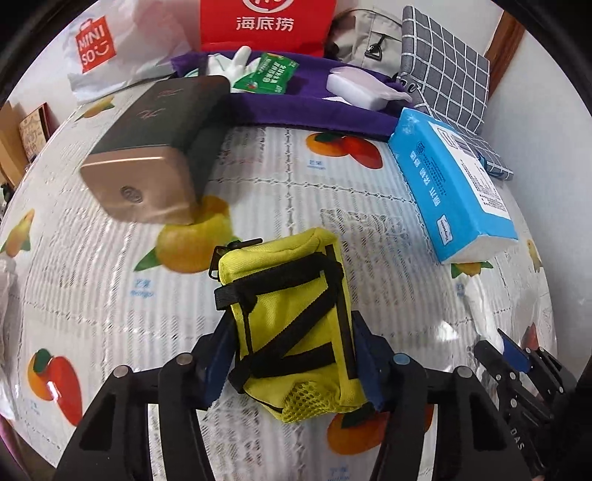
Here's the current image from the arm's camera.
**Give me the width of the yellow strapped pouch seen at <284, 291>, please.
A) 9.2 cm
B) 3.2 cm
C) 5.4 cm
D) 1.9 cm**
C

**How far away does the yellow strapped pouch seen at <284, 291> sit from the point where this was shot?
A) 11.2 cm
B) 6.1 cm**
A

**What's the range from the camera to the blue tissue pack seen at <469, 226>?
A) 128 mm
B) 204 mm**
A

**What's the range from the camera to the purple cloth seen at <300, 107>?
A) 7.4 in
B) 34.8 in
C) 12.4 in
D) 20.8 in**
A

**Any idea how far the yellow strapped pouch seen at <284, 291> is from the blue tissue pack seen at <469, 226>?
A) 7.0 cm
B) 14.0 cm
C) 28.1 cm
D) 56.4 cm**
B

